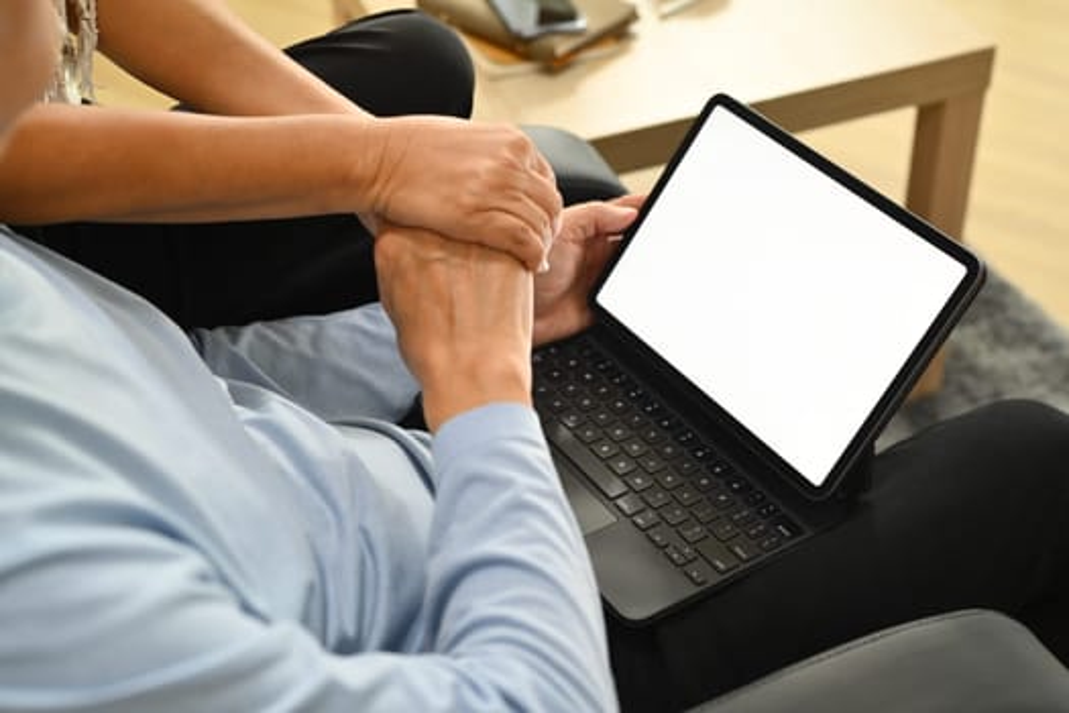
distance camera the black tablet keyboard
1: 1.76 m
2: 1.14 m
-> 1
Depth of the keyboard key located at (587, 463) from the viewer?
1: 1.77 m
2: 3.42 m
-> 1
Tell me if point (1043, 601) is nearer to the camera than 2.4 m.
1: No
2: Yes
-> 2
